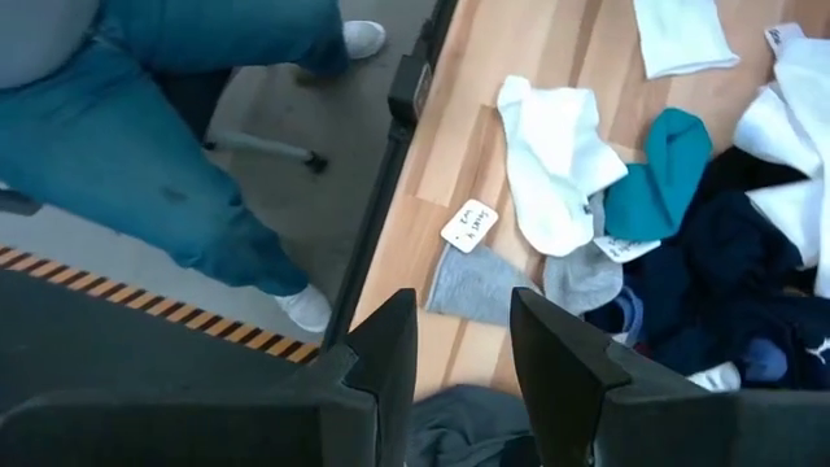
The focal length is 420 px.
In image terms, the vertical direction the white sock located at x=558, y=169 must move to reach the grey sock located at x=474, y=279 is down.
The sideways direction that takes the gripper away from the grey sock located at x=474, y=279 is left.
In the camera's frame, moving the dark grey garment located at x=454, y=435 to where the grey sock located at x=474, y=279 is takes 0.7 inches right, 5.4 inches up and 0.3 inches forward.
